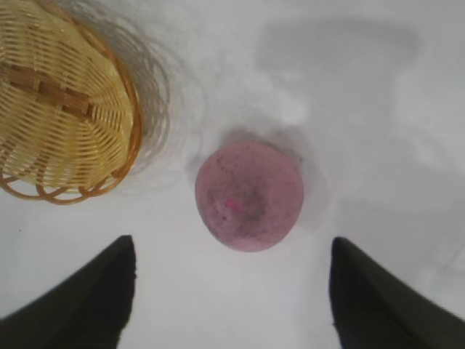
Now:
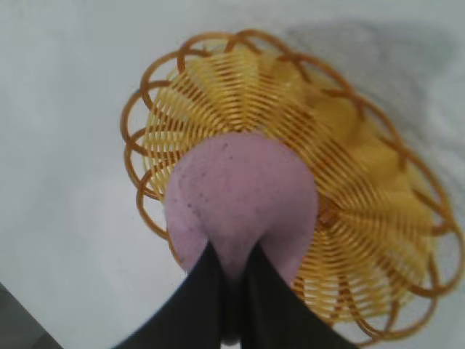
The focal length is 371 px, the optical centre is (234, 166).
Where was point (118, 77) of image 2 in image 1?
out of view
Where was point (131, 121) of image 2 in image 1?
out of view
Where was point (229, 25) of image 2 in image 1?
out of view
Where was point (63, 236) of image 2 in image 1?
out of view
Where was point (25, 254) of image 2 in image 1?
out of view
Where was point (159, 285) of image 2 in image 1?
[23, 233]
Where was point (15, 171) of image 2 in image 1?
out of view
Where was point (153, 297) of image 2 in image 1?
[23, 246]
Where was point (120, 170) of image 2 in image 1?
out of view
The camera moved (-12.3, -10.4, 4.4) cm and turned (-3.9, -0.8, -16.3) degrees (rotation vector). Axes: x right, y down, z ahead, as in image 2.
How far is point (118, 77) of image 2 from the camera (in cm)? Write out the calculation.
Match in image 1: out of view, so can't triangulate
Depth by eye: about 25.8 cm
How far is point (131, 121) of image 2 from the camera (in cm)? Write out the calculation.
Match in image 1: out of view, so can't triangulate
Depth by eye: about 26.0 cm
